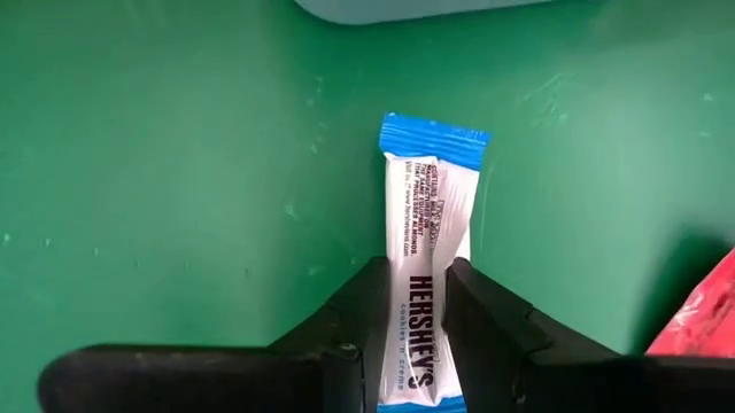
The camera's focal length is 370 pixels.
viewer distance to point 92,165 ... 10.8 cm
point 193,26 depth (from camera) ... 11.4 cm
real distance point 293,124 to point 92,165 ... 6.0 cm
